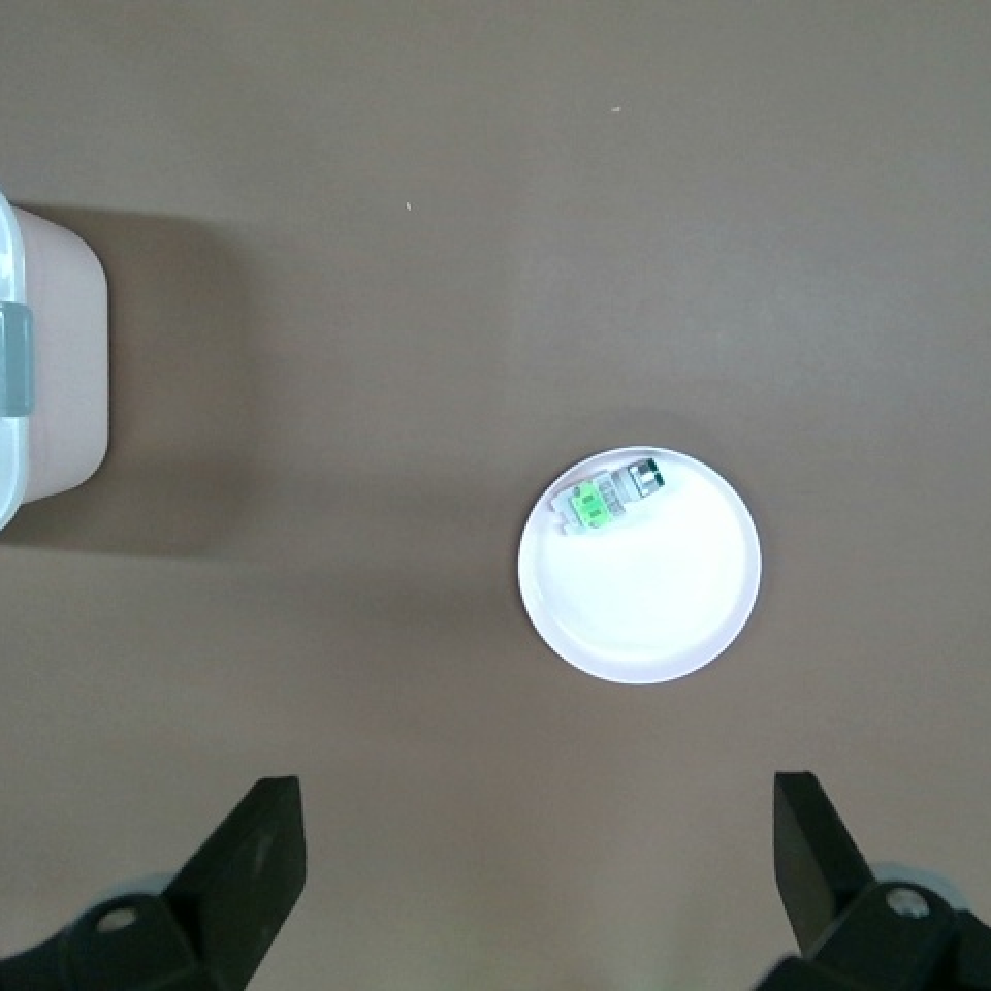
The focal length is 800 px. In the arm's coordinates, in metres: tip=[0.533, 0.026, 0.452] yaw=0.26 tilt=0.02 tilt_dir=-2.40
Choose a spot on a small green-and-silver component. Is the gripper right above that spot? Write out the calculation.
Small green-and-silver component: at (608, 502)
Going straight down, the gripper lands at: (582, 505)
Gap right in the image ≈ 0.018 m
Gap up in the image ≈ 0.002 m
Image right, in the arm's axes = (cos(yaw), sin(yaw)) = (cos(0.26), sin(0.26)) = (0.966, 0.257)
Image up, in the arm's axes = (-sin(yaw), cos(yaw)) = (-0.257, 0.966)
Move = gap right · image right + gap up · image up = 0.018 · (0.966, 0.257) + 0.002 · (-0.257, 0.966) = (0.017, 0.007) m
Target = tip + move = (0.533, 0.026) + (0.017, 0.007) = (0.550, 0.033) m
Distance to move = √(0.017² + 0.007²) = 0.018 m
Lined up (within 0.02 m)? 0.018 < 0.02, so yes
